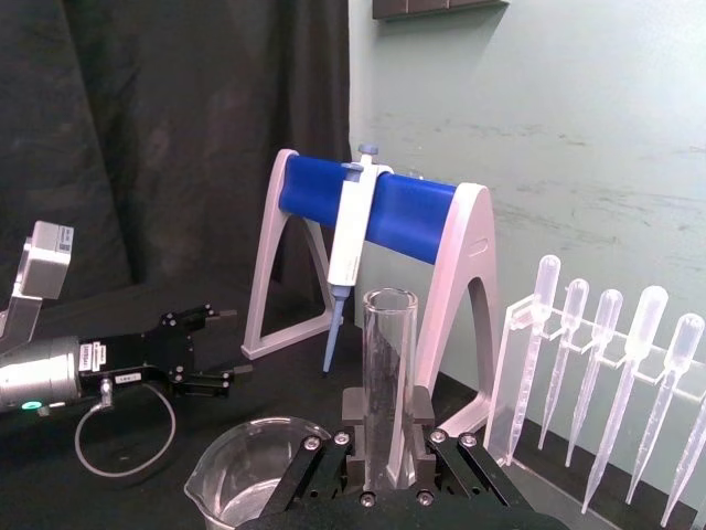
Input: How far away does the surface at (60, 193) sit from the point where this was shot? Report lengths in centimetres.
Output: approximately 66.1 centimetres
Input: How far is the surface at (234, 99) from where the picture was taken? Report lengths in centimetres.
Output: approximately 80.0 centimetres
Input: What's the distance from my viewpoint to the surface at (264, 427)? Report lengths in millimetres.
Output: approximately 321 millimetres
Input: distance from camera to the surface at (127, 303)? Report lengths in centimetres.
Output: approximately 72.6 centimetres
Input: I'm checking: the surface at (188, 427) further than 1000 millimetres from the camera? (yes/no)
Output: no
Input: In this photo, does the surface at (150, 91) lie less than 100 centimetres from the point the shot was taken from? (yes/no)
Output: yes
